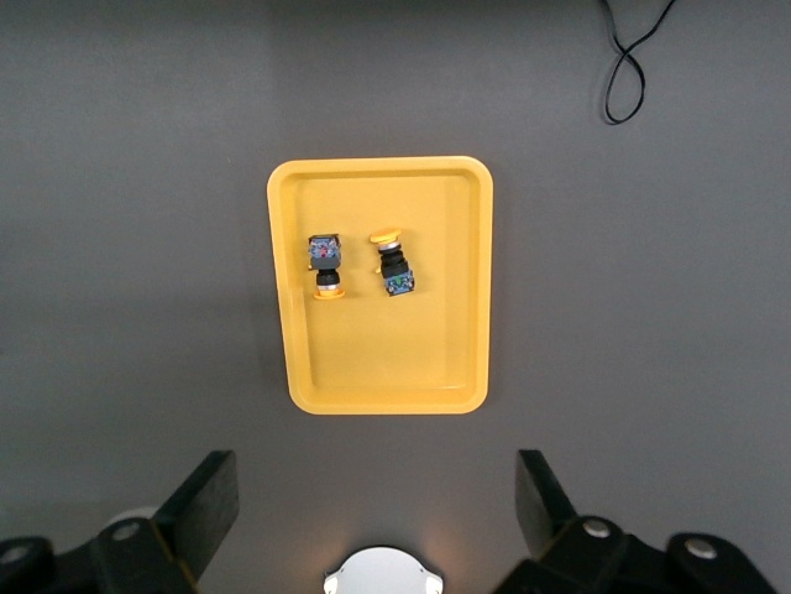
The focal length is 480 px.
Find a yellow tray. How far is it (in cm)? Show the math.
Pixel: (368, 352)
Edge pixels: (380, 158), (383, 412)
Span in pixels = √((383 - 380)² + (412 - 158)²) = 254 px
Actual span ≈ 33.3 cm
Depth = focal length × actual span / span in pixels = 480 × 33.3 / 254 = 62.9 cm
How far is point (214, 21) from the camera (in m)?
0.541
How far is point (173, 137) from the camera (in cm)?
58.2
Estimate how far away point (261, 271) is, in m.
0.629
